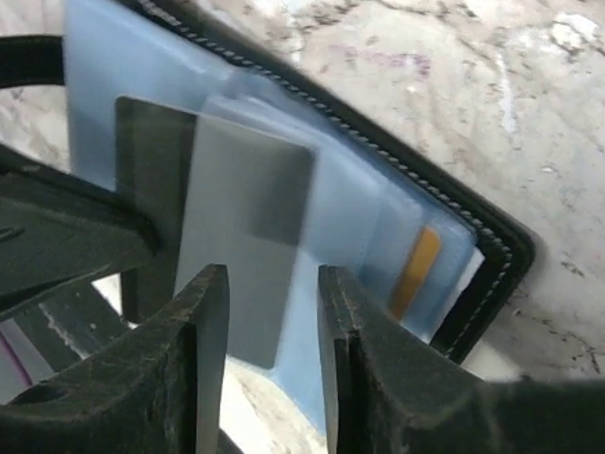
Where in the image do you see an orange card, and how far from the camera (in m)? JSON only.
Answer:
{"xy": [417, 267], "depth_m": 0.134}

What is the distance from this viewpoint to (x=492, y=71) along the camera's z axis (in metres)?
0.116

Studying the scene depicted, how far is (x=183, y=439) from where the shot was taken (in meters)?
0.084

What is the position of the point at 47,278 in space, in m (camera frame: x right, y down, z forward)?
(-0.074, 0.015, 0.176)

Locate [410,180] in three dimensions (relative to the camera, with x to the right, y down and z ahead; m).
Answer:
(0.024, -0.010, 0.134)

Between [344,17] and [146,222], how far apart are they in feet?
0.264

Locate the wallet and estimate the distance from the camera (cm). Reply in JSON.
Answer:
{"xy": [493, 267], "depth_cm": 12.7}

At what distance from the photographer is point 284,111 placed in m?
0.146

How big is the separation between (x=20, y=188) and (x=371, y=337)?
11.0 cm

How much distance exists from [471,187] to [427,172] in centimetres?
1.0

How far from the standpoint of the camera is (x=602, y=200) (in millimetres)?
112

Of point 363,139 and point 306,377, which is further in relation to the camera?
point 306,377

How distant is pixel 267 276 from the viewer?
6.47 inches

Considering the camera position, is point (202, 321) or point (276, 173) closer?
point (202, 321)

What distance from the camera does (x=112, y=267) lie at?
17.5 cm

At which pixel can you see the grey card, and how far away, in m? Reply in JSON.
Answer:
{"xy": [244, 212], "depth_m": 0.156}

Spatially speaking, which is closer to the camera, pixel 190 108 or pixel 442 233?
pixel 442 233

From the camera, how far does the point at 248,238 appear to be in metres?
0.160

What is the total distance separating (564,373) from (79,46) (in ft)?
0.510

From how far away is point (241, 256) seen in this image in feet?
0.539
